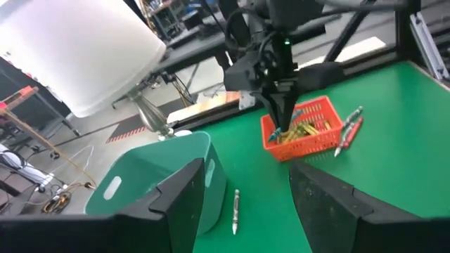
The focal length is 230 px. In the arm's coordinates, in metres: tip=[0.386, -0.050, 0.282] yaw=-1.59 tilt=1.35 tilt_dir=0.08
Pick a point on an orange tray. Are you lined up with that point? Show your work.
Orange tray: pixel (303, 129)
Spot straight below the gripper: below the image
Error right in the image ≈ 0.060 m
Error up in the image ≈ 0.342 m
Image right, in the arm's axes = (cos(yaw), sin(yaw)) = (cos(-1.59), sin(-1.59)) = (-0.019, -1.000)
Image up, in the arm's axes = (-sin(yaw), cos(yaw)) = (1.000, -0.019)
Move = error right * image right + error up * image up = 0.060 * (-0.019, -1.000) + 0.342 * (1.000, -0.019) = (0.341, -0.066) m
Goal = tip + move = (0.386, -0.050) + (0.341, -0.066) = (0.727, -0.116) m
Length of the move = sqrt(0.341^2 + (-0.066)^2) = 0.347 m
Lined up (within 0.02 m)? 0.347 >= 0.02, so no
